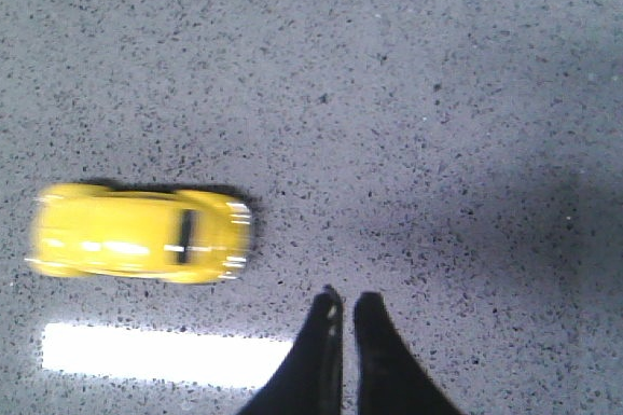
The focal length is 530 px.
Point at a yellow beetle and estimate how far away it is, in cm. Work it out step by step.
Position in the image: (180, 236)
Edges: (137, 276), (141, 192)
Apparent size = √((141 − 137)² + (276 − 192)²) = 84 px
Actual size ≈ 4.1 cm
Depth = focal length × actual size ÷ apparent size = 530 × 4.1 ÷ 84 = 25.9 cm
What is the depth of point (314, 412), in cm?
7.2
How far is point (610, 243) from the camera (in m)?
0.259
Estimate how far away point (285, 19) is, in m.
0.288
